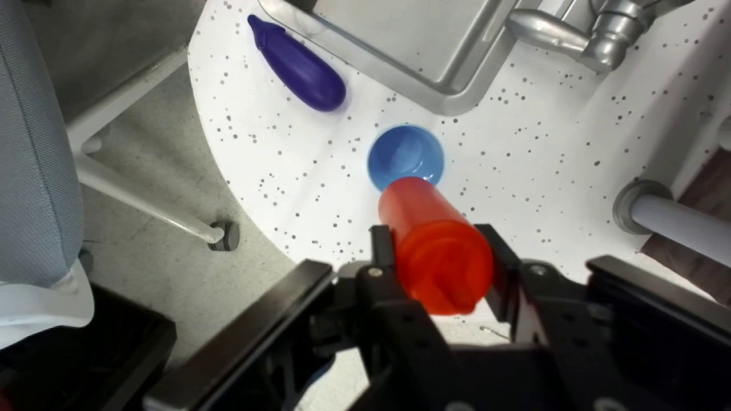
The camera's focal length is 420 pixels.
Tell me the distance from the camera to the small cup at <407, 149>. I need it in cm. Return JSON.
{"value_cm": 25.1}
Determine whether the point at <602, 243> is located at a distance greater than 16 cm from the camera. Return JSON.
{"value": true}
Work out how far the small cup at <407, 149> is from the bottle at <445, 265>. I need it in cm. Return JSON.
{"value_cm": 12.2}
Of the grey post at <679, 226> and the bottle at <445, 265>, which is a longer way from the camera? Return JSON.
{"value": "grey post"}
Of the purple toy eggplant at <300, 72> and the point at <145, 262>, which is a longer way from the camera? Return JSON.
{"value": "point at <145, 262>"}
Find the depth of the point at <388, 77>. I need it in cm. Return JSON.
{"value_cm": 30.5}
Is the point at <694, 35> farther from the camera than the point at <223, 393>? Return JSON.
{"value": true}
